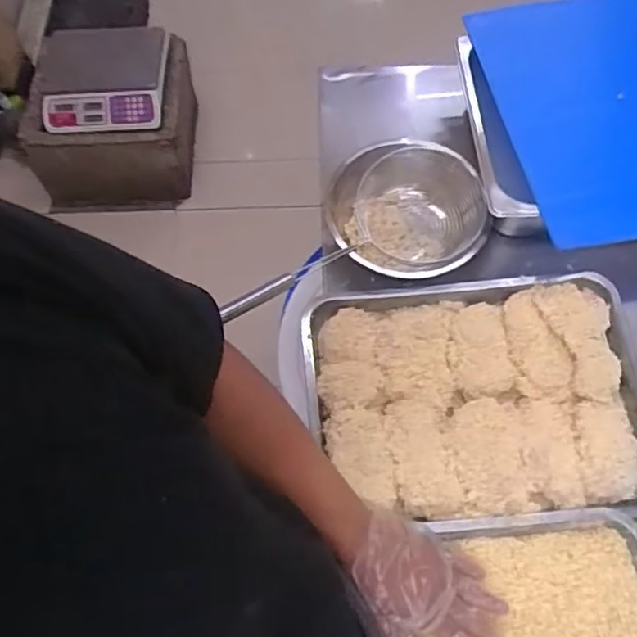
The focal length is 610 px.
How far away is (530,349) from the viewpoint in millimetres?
706

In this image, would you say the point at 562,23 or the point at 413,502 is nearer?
the point at 413,502

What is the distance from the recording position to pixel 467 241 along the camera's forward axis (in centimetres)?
76.7

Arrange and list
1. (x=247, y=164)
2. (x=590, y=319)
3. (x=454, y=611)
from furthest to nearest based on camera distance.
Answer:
(x=247, y=164) → (x=590, y=319) → (x=454, y=611)

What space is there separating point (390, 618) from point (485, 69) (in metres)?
0.752

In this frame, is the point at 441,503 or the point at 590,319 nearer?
the point at 441,503

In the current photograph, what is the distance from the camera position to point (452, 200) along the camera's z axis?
0.836 metres

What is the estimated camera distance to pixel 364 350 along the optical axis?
711 mm

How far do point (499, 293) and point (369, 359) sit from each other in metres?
0.189

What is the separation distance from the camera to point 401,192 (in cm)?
85.5

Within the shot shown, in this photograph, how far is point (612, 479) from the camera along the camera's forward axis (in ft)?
2.102

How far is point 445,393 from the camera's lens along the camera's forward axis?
0.706m

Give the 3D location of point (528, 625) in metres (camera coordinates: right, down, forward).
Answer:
(0.215, 0.314, 0.615)

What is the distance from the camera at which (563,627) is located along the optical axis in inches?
23.96

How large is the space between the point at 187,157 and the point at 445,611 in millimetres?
1474

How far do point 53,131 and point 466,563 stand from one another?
62.95 inches

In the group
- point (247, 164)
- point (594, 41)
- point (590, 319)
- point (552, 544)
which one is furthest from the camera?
point (247, 164)

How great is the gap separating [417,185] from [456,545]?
1.543ft

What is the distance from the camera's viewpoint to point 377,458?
644 mm

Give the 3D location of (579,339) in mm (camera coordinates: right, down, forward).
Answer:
(308, 25, 707)

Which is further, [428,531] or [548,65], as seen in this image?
[548,65]

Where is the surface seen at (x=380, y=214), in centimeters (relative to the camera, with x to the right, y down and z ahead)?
(8.8, -14.7, 85.4)

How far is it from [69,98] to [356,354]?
1.355 metres
